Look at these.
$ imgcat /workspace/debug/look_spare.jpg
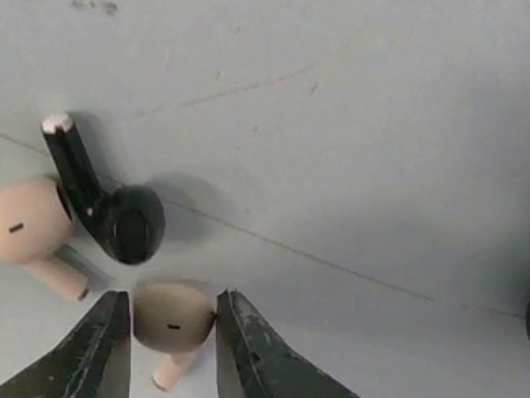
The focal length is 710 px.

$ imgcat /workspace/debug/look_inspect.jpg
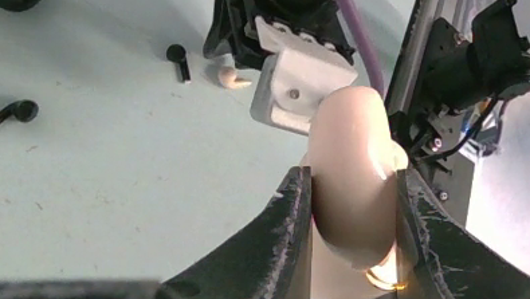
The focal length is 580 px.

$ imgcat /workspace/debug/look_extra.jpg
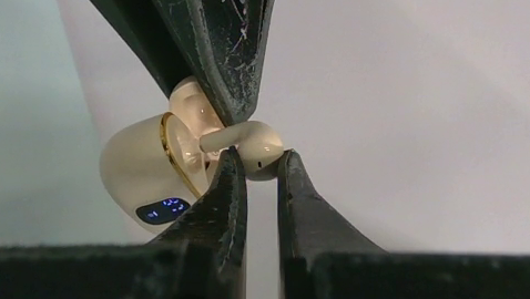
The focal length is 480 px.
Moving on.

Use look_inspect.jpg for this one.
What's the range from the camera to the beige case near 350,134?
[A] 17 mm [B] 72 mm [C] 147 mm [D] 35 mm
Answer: C
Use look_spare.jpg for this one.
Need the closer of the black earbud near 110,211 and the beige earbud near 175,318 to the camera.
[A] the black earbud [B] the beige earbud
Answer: A
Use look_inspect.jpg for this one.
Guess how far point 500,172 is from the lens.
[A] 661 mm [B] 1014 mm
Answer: A
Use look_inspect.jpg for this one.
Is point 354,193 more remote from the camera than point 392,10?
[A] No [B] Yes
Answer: A
